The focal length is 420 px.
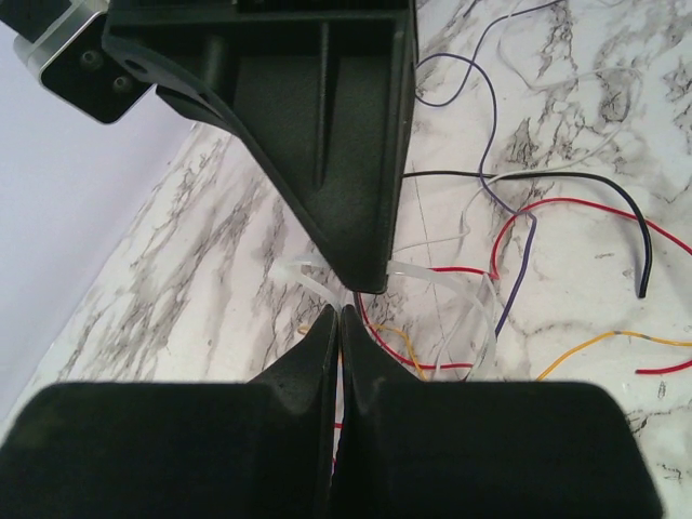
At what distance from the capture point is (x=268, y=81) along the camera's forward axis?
0.136 metres

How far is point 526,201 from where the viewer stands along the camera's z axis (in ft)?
0.857

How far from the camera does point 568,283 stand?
0.729 feet

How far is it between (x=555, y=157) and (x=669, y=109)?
63 millimetres

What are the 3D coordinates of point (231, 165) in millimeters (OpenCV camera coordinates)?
(-133, -111, 495)

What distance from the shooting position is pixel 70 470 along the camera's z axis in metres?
0.030

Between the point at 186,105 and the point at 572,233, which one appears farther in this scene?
the point at 572,233

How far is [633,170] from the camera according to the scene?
0.769 feet

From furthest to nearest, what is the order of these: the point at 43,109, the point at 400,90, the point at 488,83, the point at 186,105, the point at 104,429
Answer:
the point at 43,109, the point at 488,83, the point at 186,105, the point at 400,90, the point at 104,429

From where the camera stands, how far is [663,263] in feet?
0.666

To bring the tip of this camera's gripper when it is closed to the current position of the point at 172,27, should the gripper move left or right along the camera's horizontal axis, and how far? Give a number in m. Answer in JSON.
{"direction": "left", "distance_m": 0.049}

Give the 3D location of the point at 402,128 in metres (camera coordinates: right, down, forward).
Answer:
(0.017, -0.039, 0.125)

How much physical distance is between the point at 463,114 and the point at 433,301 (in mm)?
161

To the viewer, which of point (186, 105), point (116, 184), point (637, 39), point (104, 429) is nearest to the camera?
point (104, 429)

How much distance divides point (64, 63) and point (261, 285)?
0.218 meters

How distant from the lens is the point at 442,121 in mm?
339

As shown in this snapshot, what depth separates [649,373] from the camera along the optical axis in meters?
0.184

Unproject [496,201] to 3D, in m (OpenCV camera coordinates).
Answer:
(0.097, -0.038, 0.273)

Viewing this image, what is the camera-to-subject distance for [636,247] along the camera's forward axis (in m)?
0.214

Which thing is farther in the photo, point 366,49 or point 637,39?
point 637,39

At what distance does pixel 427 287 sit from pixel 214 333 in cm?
19.0

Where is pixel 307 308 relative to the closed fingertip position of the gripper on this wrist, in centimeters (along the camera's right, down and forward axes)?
(-2.2, 1.7, 16.4)

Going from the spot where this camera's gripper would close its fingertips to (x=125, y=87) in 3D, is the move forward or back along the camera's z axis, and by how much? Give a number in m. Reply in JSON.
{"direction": "forward", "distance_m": 0.042}

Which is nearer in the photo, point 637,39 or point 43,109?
point 637,39

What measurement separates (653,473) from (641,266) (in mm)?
94

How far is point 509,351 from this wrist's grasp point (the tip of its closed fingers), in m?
0.120

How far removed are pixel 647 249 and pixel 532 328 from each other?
0.222 feet
